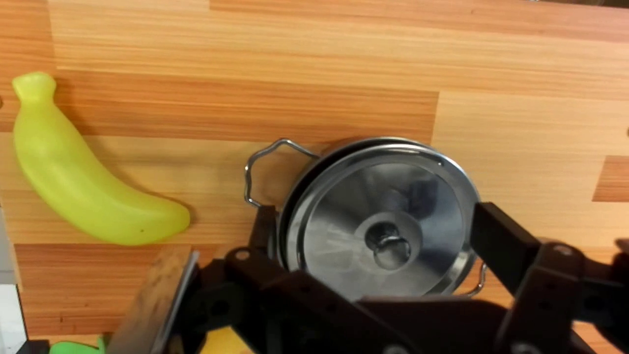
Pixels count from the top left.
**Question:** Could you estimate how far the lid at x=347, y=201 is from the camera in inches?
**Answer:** Looks like 6.6 inches.

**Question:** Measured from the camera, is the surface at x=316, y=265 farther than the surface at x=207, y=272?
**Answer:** Yes

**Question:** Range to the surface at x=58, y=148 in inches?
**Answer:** I'd say 6.2 inches.

